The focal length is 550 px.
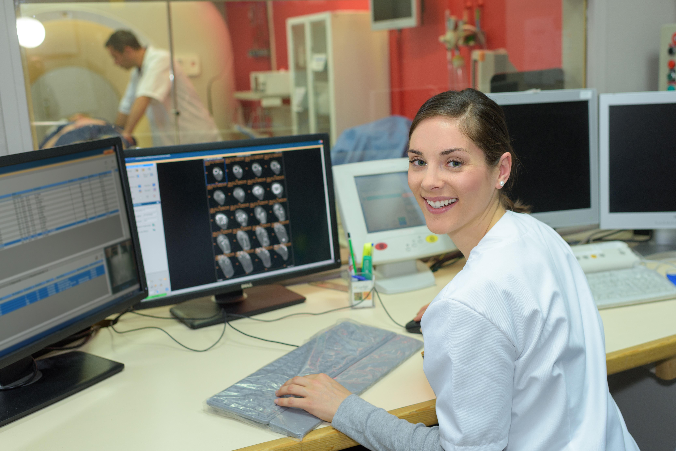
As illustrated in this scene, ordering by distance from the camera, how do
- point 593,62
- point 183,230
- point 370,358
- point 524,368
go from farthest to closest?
point 593,62, point 183,230, point 370,358, point 524,368

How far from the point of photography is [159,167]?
128 cm

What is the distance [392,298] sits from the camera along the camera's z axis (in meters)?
1.46

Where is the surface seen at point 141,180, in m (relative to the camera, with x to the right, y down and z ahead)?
(-0.45, -0.10, 1.26)

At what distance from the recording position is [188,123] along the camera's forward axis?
11.5 feet

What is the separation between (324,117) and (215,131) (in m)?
0.76

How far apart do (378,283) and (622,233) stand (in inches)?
39.0

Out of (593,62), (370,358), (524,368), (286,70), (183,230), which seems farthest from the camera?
(286,70)

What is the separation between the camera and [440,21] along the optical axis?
364cm

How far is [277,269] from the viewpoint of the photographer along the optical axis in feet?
4.67

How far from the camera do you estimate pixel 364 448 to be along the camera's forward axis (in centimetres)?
130

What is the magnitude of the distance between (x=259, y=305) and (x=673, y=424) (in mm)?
1124

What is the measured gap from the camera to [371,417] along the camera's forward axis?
0.87 metres

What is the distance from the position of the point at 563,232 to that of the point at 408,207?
734 millimetres

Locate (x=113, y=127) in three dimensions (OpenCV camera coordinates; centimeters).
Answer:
(-130, -56, 315)

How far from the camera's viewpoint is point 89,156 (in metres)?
1.12

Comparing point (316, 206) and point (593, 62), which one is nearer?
point (316, 206)

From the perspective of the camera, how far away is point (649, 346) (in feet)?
3.70

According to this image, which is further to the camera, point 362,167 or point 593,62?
point 593,62

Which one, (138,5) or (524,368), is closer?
(524,368)

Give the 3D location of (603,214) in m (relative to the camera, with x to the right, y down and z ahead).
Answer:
(0.80, -0.03, 1.64)

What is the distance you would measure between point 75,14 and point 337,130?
173cm

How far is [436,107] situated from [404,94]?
263 centimetres
